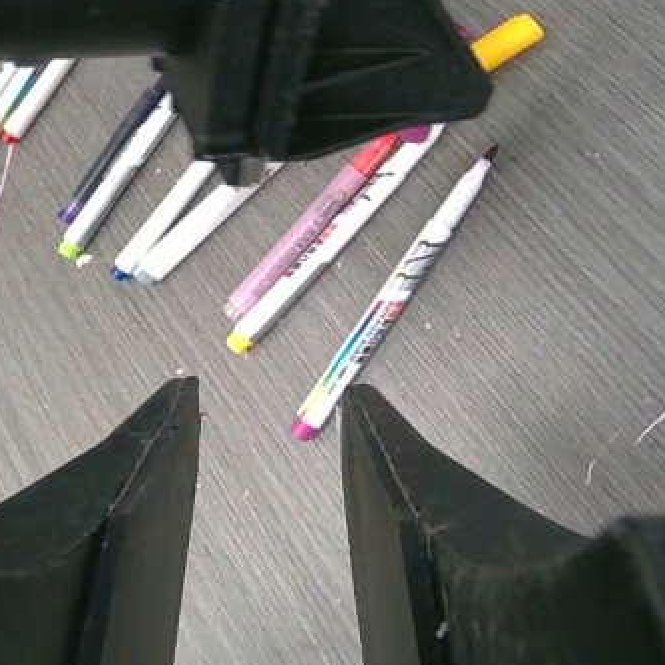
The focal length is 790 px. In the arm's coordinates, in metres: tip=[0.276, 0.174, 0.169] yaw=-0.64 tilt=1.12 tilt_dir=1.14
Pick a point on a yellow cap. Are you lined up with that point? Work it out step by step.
Yellow cap: pixel (518, 32)
Spot straight below the gripper: (445, 430)
Gap right in the picture: about 0.038 m
Gap up in the picture: about 0.144 m
Picture right, in the arm's axes = (cos(yaw), sin(yaw)) = (cos(-0.64), sin(-0.64)) = (0.802, -0.597)
Picture up, in the arm's axes = (-sin(yaw), cos(yaw)) = (0.597, 0.802)
Move = gap right * picture right + gap up * picture up = 0.038 * (0.802, -0.597) + 0.144 * (0.597, 0.802) = (0.116, 0.093) m
Target = tip + move = (0.276, 0.174) + (0.116, 0.093) = (0.392, 0.267) m
Length of the move = sqrt(0.116^2 + 0.093^2) = 0.149 m
Lined up (within 0.02 m)? 0.149 >= 0.02, so no
